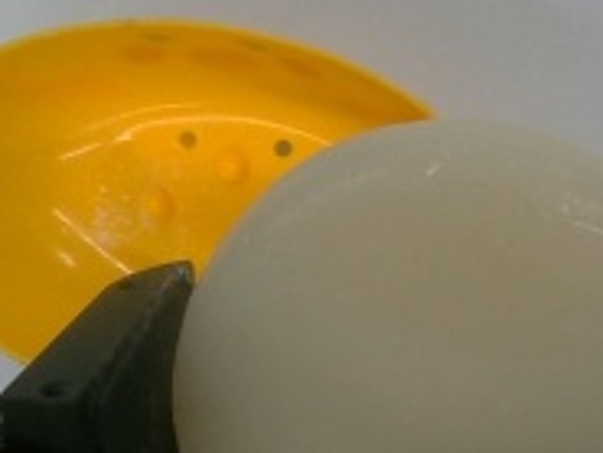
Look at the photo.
**How much farther off is the surface at (x=187, y=242) than the glossy white ball seen at (x=451, y=389)?
Options: 3.0 centimetres | 18.7 centimetres | 10.2 centimetres | 5.6 centimetres**
10.2 centimetres

**Depth estimate for the orange bowl seen at (x=66, y=206), please.
Options: 140.6 centimetres | 70.9 centimetres | 18.0 centimetres | 35.7 centimetres**
18.0 centimetres

**Quick one: depth of the surface at (x=353, y=206)?
Options: 8.0 centimetres | 4.1 centimetres**
8.0 centimetres

